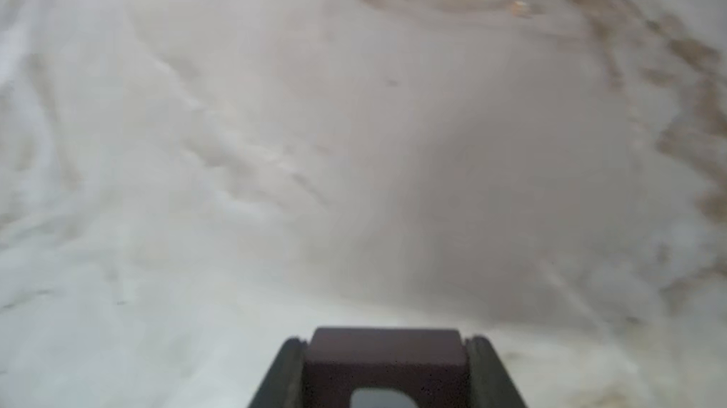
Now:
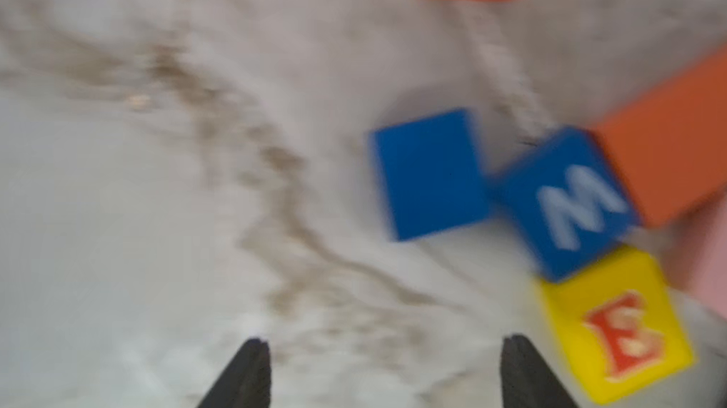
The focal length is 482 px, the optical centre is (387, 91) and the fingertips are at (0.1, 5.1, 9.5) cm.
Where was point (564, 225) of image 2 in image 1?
out of view
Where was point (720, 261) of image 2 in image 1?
out of view
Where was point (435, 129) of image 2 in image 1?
out of view
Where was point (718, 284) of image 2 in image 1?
out of view
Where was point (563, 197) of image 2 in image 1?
out of view
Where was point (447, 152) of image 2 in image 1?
out of view
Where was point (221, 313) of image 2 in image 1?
[647, 224]
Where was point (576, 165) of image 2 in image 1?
out of view
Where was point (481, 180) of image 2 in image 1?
out of view
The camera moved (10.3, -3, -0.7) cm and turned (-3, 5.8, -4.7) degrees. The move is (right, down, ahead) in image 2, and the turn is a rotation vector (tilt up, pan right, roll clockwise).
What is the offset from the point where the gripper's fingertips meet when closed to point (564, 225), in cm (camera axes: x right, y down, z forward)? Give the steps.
In image 1: out of view, so can't triangulate
Estimated depth ≈ 13.1 cm
Right of the camera ≈ 4.8 cm
Down from the camera ≈ 3.4 cm
Offset = (right, down, depth) − fingertips = (4.8, 3.4, 13.1) − (0.1, 5.1, 9.5) = (4.7, -1.7, 3.6) cm
Between the fingers? no
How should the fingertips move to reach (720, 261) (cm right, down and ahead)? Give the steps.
In image 1: out of view, so can't triangulate
Estimated depth ≈ 13.1 cm
Right of the camera ≈ 9.1 cm
Down from the camera ≈ 4.3 cm
Offset = (right, down, depth) − fingertips = (9.1, 4.3, 13.1) − (0.1, 5.1, 9.5) = (9.0, -0.8, 3.6) cm
Between the fingers? no
